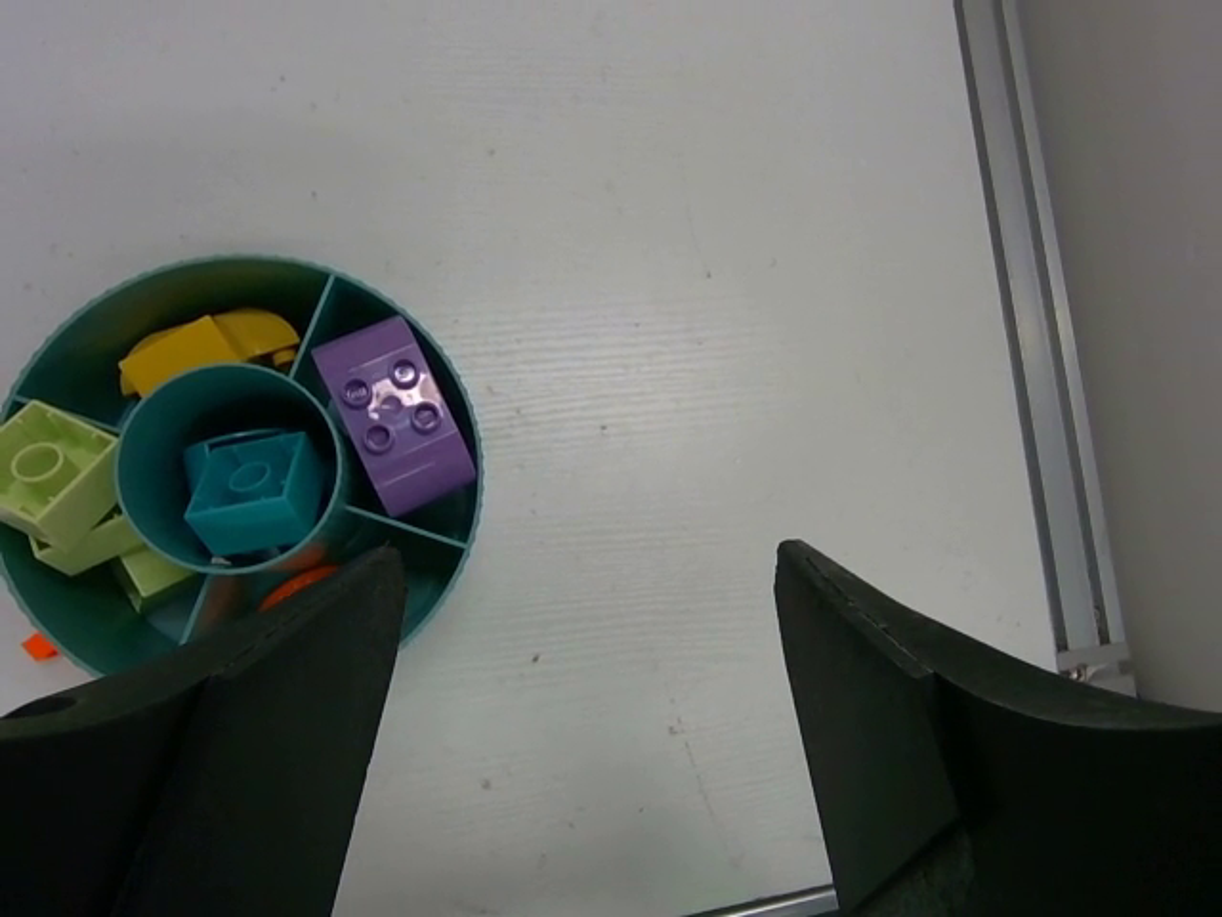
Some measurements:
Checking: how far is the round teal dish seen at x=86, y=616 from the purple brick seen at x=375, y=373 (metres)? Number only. 0.127
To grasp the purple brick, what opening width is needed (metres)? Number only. 0.031
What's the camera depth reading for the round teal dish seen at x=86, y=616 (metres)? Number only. 0.248
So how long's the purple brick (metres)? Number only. 0.059
